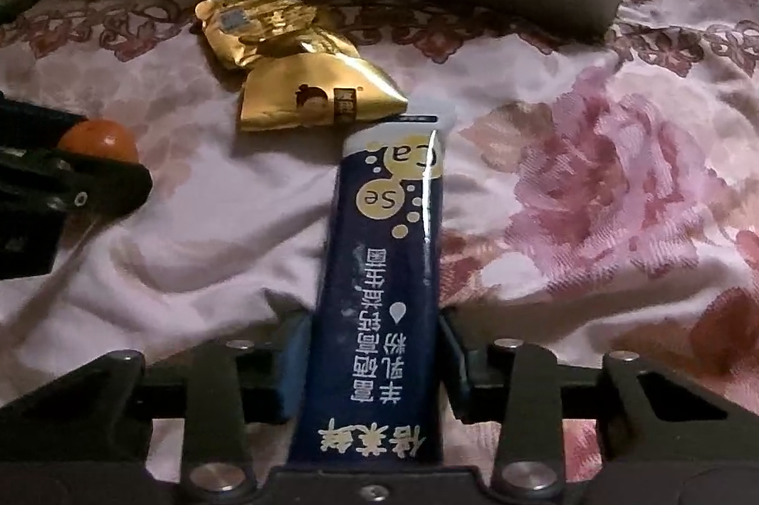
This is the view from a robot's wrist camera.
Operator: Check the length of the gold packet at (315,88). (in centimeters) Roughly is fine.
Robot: 6
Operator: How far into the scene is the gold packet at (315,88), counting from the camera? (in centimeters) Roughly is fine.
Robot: 20
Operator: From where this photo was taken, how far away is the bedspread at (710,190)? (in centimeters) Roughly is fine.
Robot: 19
